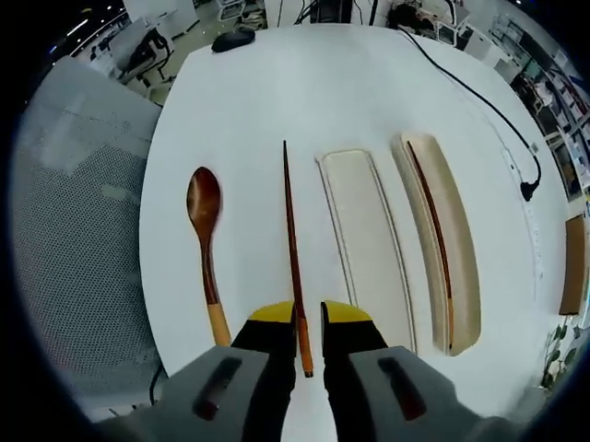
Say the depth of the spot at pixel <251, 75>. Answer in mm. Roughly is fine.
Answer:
241 mm
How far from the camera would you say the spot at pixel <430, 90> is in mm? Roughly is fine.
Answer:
232 mm
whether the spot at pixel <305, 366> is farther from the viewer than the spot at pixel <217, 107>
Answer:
nope
